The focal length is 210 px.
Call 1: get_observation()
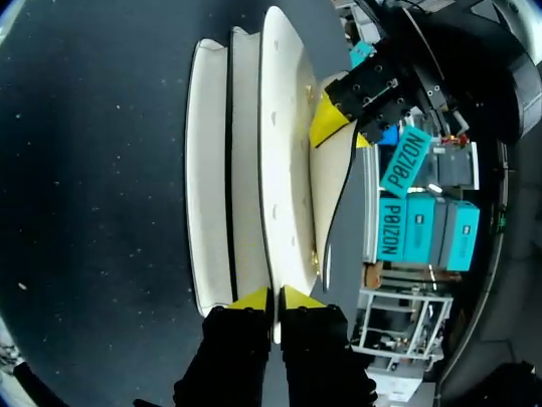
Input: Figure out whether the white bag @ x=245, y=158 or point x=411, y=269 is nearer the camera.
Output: the white bag @ x=245, y=158
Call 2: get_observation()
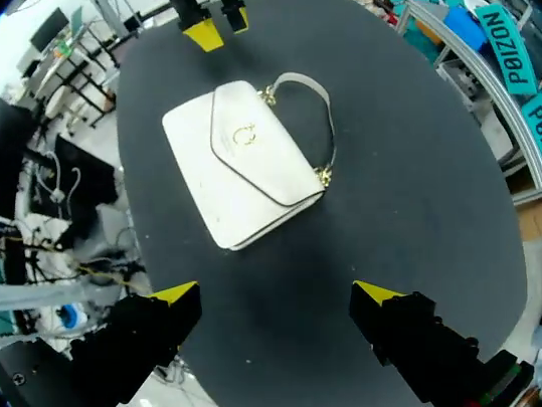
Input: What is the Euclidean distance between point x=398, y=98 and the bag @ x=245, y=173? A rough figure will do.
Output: approx. 31 cm
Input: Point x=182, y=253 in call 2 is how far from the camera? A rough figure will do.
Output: approx. 27 cm
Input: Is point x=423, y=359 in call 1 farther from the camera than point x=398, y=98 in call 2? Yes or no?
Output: yes
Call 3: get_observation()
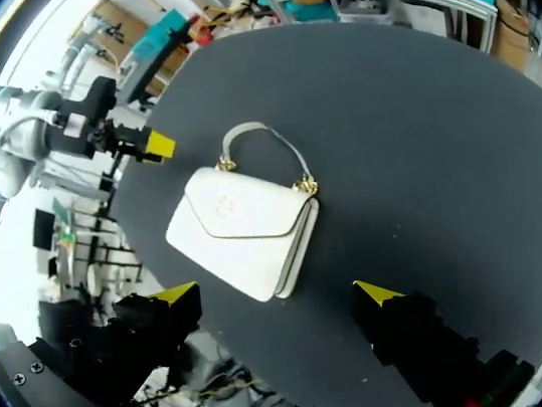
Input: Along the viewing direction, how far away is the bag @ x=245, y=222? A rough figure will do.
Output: approx. 25 cm
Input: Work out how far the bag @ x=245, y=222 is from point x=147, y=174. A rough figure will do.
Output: approx. 42 cm
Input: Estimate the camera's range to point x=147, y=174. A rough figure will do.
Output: approx. 51 cm
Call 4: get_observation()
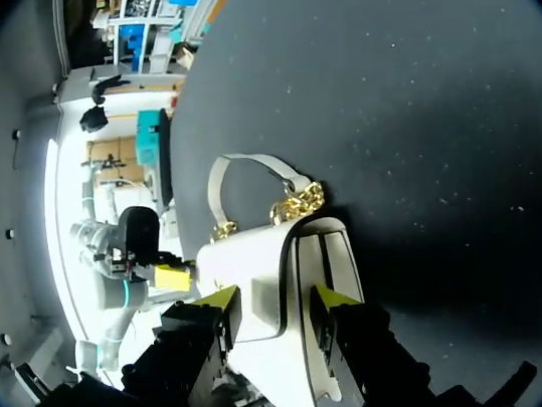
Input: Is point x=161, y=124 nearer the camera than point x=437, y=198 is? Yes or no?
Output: no
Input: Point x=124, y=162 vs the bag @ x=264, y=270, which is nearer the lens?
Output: the bag @ x=264, y=270
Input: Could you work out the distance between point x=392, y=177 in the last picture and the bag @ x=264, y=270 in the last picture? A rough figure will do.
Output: approx. 8 cm
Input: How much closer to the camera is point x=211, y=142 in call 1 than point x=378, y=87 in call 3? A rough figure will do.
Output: 14 cm
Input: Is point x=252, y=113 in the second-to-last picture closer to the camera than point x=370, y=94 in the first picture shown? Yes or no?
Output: no
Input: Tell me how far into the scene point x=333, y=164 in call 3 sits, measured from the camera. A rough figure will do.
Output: approx. 27 cm
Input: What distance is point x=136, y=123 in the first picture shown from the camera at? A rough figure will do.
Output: approx. 9 cm
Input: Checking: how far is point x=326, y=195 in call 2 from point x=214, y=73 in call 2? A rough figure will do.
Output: approx. 30 cm
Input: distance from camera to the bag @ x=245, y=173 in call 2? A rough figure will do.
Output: approx. 23 cm
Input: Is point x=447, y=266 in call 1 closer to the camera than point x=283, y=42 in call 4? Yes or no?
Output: no
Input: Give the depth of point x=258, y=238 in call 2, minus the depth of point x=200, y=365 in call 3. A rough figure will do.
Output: -53 cm
